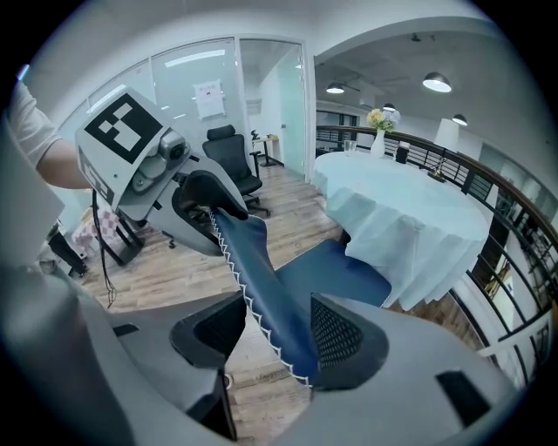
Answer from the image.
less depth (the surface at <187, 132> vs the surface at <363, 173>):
The surface at <363, 173>.
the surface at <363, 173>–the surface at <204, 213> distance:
1.8 meters.
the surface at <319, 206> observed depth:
1.7 meters.
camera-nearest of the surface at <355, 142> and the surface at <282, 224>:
The surface at <355, 142>.
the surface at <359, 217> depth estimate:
0.4 meters.
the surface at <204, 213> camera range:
1.7 meters.
